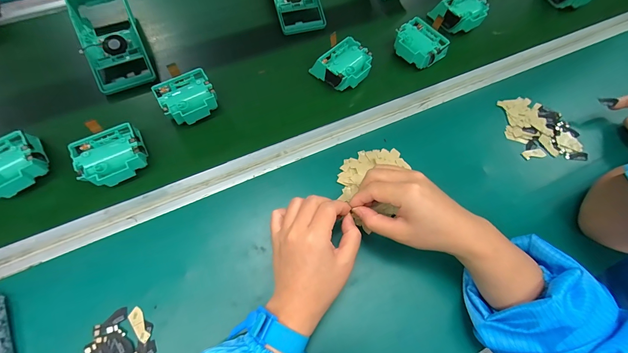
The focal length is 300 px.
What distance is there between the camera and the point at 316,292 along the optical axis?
0.29m

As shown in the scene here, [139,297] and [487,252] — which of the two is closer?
[487,252]

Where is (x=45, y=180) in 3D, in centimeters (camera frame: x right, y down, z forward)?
(-35.4, 0.5, 38.9)

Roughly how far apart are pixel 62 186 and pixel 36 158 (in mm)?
44

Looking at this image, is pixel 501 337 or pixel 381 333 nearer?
pixel 501 337

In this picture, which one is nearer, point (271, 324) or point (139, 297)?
point (271, 324)

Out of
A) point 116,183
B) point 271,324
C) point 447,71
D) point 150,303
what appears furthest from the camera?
point 447,71

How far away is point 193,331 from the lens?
12.61 inches

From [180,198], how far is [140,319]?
14.0cm

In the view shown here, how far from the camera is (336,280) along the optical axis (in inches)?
11.61

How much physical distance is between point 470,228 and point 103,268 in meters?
0.41

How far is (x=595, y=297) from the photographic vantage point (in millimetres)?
289

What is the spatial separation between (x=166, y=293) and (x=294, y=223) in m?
0.17

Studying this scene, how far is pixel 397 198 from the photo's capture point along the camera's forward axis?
297mm

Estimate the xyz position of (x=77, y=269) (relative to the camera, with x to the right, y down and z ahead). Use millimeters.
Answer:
(-274, 108, 342)

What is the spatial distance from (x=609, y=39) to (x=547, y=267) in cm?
51.3

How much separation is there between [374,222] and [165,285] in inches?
9.84

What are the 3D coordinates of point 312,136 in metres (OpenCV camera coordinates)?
(-0.002, -0.060, 0.434)

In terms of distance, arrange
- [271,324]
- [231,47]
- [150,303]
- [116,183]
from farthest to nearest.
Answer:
[231,47] → [116,183] → [150,303] → [271,324]

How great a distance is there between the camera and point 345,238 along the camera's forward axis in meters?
0.32

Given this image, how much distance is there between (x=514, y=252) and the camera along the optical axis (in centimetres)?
31.6

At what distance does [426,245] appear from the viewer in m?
0.30

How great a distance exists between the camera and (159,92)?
41.6 centimetres
